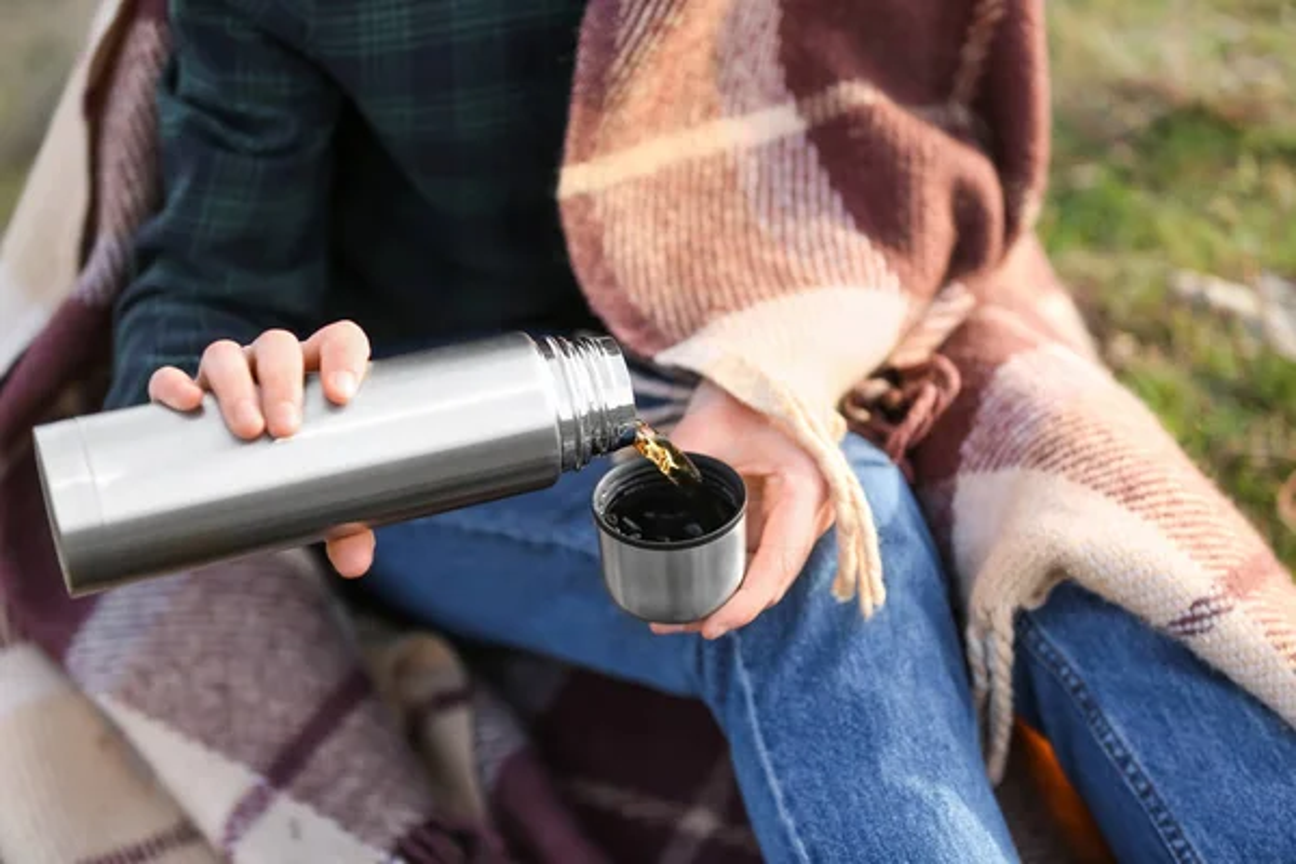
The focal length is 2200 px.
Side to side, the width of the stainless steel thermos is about 5.7 cm.
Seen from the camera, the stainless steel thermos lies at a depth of 85.1 cm.
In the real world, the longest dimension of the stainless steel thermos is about 23.0 cm.
